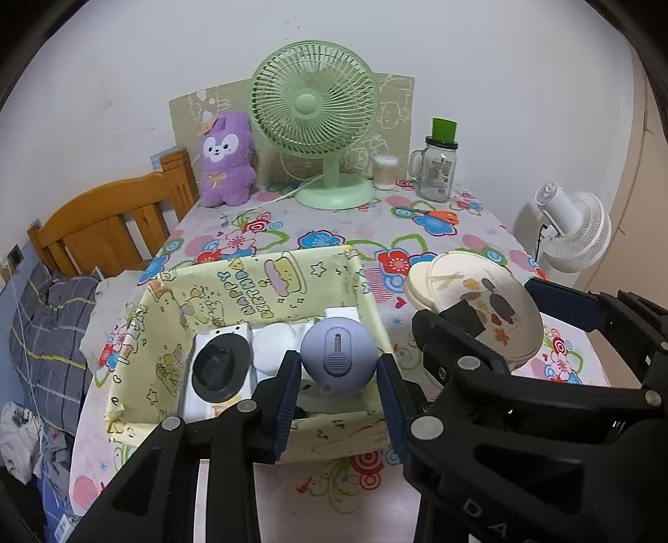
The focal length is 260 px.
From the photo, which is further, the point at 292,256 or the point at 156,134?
the point at 156,134

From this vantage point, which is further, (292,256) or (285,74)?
(285,74)

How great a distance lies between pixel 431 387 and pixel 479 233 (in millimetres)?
340

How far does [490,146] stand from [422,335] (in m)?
0.731

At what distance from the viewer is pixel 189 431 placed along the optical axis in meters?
0.064

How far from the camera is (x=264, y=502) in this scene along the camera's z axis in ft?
0.493

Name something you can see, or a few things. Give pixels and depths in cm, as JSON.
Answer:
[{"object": "yellow box", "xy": [259, 288], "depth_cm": 23.2}, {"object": "lavender ball", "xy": [337, 354], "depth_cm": 11.8}]

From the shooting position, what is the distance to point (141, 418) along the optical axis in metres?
0.132

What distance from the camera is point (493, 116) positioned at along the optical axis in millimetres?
476

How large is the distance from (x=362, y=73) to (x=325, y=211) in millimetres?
270

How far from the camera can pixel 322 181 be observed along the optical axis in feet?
1.759

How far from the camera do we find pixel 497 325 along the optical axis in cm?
10.1

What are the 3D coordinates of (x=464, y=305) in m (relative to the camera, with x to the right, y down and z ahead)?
(0.058, 0.006, 0.107)

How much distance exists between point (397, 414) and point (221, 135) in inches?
23.70

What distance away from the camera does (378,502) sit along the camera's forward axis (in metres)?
0.151

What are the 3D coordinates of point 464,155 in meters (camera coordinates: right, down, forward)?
(0.349, -0.374, 0.568)

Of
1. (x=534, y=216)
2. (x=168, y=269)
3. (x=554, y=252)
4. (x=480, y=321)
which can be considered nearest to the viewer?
(x=480, y=321)

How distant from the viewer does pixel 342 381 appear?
11.3cm
